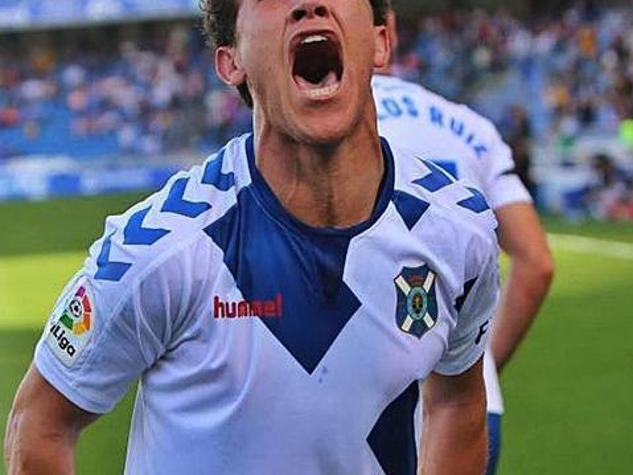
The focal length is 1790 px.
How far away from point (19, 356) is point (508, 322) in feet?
29.2

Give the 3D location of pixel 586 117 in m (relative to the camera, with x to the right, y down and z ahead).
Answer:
(5.16, -2.30, 34.40)

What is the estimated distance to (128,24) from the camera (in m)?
57.3

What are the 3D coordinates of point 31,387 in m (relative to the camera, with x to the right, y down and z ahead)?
(-0.50, 0.26, 3.09)

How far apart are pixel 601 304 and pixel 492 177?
11.5 m

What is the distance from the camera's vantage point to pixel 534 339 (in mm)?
14719

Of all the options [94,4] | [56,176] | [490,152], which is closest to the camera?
[490,152]

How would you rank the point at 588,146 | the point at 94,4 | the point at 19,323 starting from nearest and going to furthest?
the point at 19,323
the point at 588,146
the point at 94,4

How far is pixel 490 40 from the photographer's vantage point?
46160 millimetres

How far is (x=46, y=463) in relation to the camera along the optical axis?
306cm

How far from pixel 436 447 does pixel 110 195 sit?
4054 centimetres

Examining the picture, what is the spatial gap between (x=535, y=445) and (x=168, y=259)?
7.56 m

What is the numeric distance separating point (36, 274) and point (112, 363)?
61.6ft

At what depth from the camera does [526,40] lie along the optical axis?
146 ft

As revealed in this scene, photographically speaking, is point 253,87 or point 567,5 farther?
point 567,5

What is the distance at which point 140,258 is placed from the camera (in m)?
2.95

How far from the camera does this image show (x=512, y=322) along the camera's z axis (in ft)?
19.4

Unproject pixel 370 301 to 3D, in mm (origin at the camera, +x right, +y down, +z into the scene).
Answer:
(94, 110, 3106)

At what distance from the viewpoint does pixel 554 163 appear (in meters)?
32.8

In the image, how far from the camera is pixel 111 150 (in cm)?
5056

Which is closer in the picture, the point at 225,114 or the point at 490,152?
the point at 490,152

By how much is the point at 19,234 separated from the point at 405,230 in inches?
1076

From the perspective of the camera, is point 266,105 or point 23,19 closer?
point 266,105
